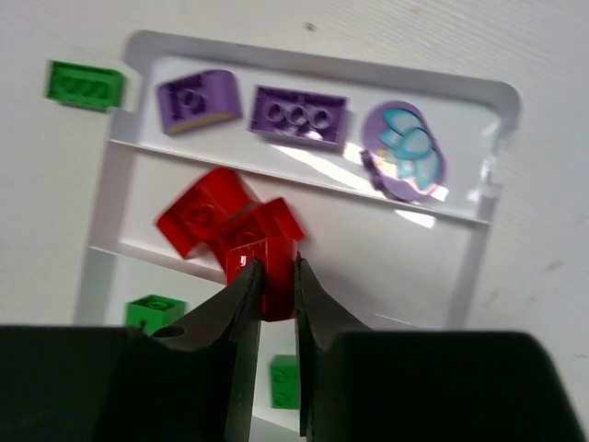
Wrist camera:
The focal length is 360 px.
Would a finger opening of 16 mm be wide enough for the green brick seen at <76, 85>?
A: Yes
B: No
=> B
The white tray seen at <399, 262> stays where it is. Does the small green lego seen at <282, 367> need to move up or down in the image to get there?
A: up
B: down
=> A
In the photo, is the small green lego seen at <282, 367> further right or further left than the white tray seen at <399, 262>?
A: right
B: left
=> B
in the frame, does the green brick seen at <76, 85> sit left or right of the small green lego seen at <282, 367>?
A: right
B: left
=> B
